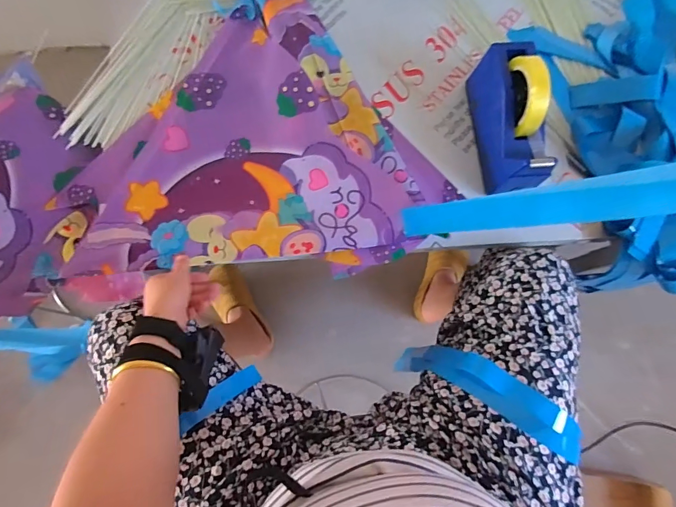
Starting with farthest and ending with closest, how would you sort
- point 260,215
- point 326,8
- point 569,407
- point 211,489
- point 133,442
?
point 326,8 → point 260,215 → point 569,407 → point 211,489 → point 133,442

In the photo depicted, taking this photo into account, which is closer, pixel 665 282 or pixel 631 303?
pixel 665 282

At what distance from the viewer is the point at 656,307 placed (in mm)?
1062

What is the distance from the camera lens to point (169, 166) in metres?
0.600

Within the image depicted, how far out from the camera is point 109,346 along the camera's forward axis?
49.6cm

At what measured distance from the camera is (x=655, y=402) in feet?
3.428

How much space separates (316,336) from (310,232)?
1.801 feet

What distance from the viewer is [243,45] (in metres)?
0.650

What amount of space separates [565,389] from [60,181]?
76.3 centimetres

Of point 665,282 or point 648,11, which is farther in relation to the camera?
point 648,11

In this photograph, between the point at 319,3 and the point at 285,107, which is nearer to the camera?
the point at 285,107

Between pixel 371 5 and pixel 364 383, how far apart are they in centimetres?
79.4

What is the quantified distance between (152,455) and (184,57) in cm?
61.1

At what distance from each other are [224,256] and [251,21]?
0.412 metres

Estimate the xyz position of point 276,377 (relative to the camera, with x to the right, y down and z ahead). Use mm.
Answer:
(-162, 319, 1019)

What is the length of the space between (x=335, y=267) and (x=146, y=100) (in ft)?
1.377

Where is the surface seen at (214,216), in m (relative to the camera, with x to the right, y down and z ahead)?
(-0.184, -0.055, 0.576)

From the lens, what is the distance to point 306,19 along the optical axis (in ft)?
2.124

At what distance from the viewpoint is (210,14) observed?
2.216 ft

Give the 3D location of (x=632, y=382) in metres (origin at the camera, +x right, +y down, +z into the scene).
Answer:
(0.772, 0.339, 1.083)

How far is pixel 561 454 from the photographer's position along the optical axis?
46.5 centimetres

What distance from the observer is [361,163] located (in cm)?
58.5

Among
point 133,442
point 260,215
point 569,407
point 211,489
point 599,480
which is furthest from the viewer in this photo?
point 599,480
